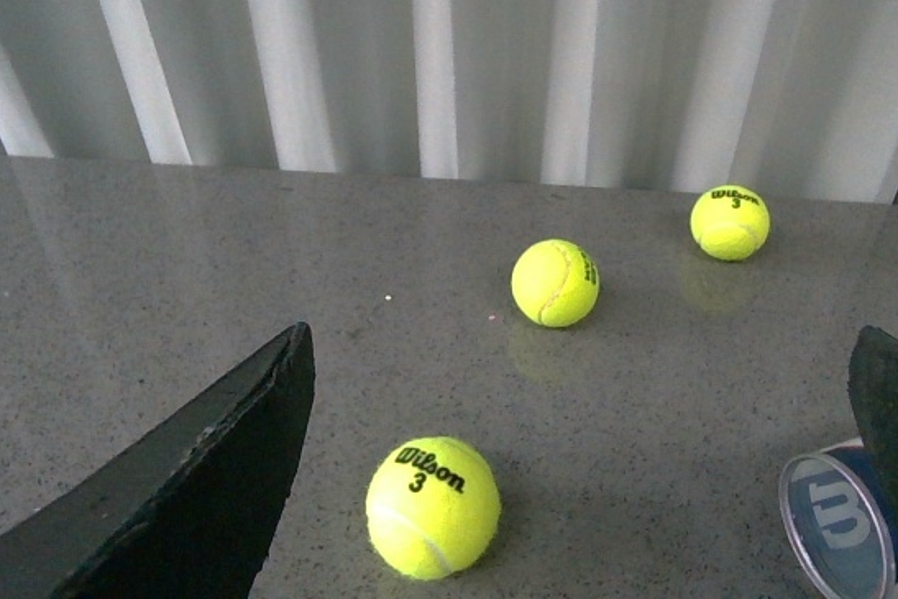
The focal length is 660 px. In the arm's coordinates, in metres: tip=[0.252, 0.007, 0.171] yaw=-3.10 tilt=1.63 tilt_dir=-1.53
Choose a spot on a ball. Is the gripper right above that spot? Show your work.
Ball: pixel (435, 507)
Going straight down, the gripper lands: below the image
Error right in the image: about -0.040 m
Error up in the image: about 0.134 m
Image right, in the arm's axes = (cos(yaw), sin(yaw)) = (cos(-3.10), sin(-3.10)) = (-0.999, -0.042)
Image up, in the arm's axes = (-sin(yaw), cos(yaw)) = (0.042, -0.999)
Move = error right * image right + error up * image up = -0.040 * (-0.999, -0.042) + 0.134 * (0.042, -0.999) = (0.046, -0.132) m
New position = tip + move = (0.252, 0.007) + (0.046, -0.132) = (0.298, -0.125) m
Distance to move = sqrt(0.046^2 + (-0.132)^2) = 0.140 m
Lined up (within 0.02 m)? 0.140 >= 0.02, so no
